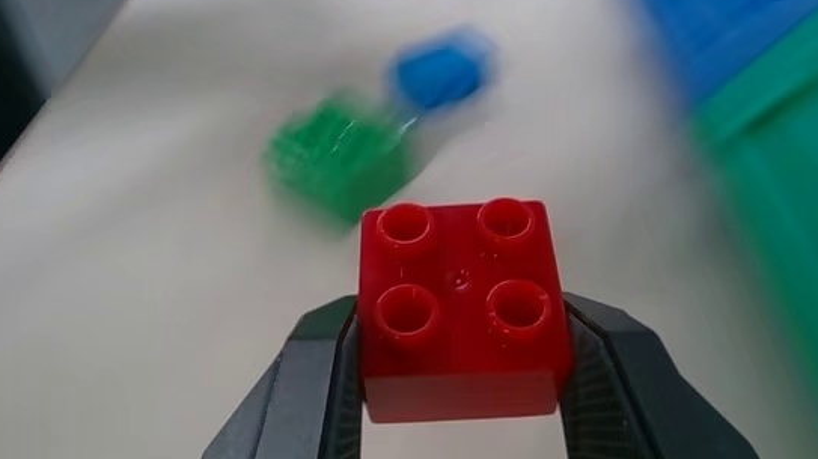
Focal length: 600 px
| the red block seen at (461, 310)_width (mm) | 31 |
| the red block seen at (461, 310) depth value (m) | 0.09 |
